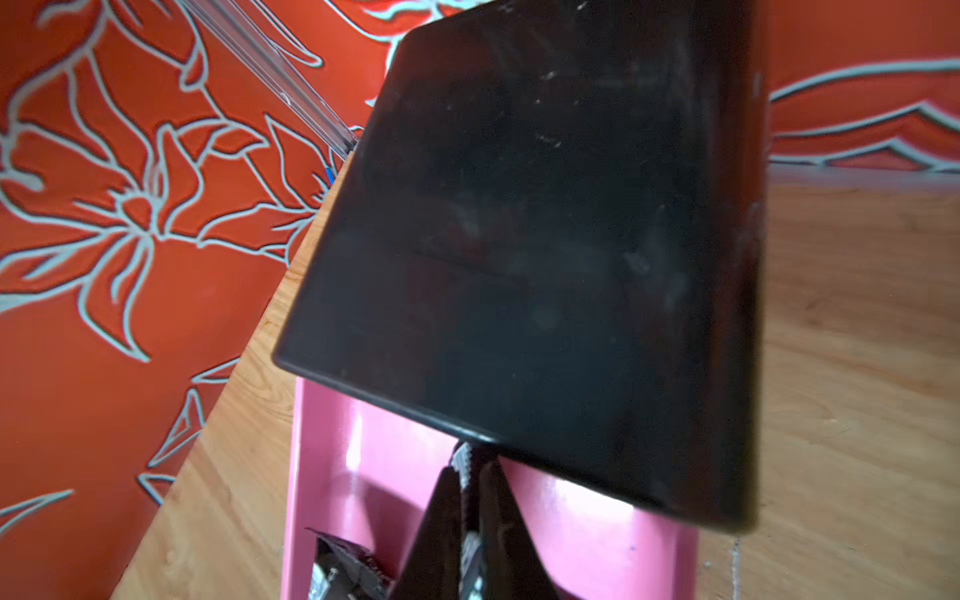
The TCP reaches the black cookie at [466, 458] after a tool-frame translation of 0.2 cm to the left, 0.2 cm up and 0.6 cm forward.
